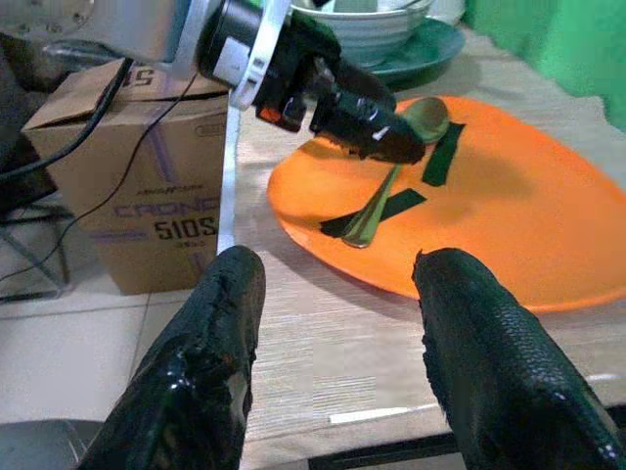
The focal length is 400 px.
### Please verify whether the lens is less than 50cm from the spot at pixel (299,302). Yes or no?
Yes

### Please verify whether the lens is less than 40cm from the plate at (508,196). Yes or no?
Yes

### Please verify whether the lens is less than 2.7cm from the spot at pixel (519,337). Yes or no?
No

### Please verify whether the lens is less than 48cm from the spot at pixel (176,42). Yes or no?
Yes

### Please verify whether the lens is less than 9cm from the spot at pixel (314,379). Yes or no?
No

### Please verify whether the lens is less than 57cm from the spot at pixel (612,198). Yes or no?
Yes

